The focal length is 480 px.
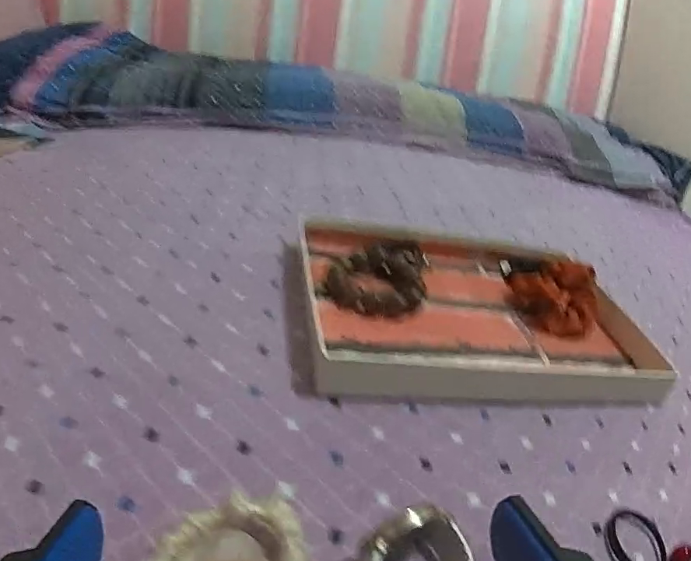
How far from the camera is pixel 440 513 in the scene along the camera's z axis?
8.02 inches

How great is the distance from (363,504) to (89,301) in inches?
11.01

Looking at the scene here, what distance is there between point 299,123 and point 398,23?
824 millimetres

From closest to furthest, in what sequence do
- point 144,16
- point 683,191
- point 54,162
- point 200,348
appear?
point 200,348, point 54,162, point 683,191, point 144,16

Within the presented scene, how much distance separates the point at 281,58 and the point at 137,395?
1.618 m

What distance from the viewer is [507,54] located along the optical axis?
5.358 ft

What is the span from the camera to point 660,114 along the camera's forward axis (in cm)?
137.4

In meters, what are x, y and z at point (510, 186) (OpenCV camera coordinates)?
(0.345, -0.205, 0.956)

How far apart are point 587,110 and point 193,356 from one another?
1.959 m

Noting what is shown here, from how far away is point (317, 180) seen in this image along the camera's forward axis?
0.744 metres

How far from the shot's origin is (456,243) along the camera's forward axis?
536mm

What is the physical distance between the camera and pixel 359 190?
28.46 inches

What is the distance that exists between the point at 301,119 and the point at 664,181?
3.636 feet

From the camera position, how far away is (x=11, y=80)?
101.7cm

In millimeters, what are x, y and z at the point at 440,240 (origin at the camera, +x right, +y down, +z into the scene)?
(106, -47, 531)

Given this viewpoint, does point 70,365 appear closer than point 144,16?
Yes

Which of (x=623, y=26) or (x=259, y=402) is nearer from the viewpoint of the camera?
(x=259, y=402)

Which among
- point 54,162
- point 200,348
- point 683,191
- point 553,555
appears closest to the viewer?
point 553,555

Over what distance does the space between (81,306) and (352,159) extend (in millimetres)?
667

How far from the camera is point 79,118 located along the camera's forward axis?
101.7 centimetres

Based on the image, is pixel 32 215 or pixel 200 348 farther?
pixel 32 215

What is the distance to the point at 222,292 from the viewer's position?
1.337 feet

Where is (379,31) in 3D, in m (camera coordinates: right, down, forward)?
(0.143, -0.918, 1.591)
